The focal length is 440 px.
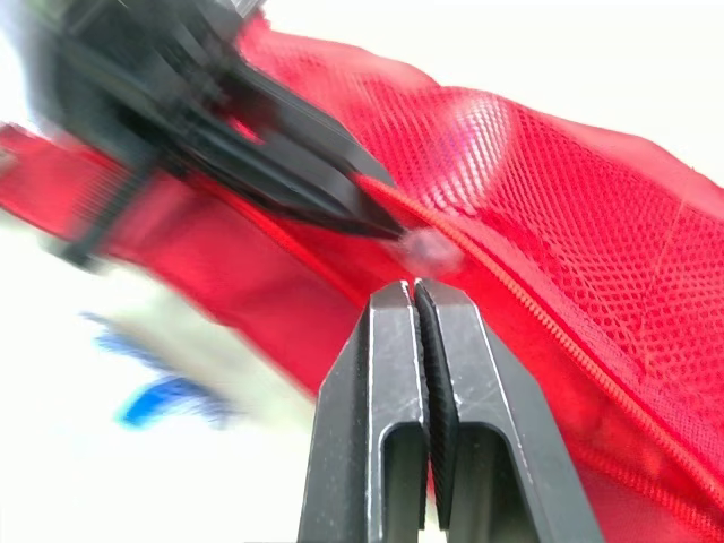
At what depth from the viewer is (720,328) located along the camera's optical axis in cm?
13.9

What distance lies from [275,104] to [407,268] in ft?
0.212

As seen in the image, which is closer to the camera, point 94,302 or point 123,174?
point 123,174

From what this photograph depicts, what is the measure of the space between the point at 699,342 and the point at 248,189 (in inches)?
5.92

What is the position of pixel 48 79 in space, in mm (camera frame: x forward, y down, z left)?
(113, -50, 83)

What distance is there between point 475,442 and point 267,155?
99 mm

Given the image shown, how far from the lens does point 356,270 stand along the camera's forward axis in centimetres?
14.5

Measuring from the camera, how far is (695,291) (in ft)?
0.482

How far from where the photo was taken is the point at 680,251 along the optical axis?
0.156 m

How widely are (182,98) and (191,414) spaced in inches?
3.88

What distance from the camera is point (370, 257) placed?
0.472 feet

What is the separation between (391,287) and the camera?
0.285 ft

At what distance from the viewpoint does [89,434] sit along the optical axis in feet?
0.460

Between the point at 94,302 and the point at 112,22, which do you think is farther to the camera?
the point at 94,302

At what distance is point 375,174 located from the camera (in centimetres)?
12.8

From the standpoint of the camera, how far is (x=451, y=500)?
6.3 centimetres

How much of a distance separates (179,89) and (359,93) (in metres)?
0.087

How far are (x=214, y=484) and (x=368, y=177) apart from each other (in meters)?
0.104

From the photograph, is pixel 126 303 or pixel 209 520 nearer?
pixel 209 520

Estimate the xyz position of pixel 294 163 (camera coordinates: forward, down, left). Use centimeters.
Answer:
(12.6, -3.1, 2.0)

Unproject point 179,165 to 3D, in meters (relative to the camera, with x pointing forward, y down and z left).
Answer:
(0.141, -0.034, 0.060)
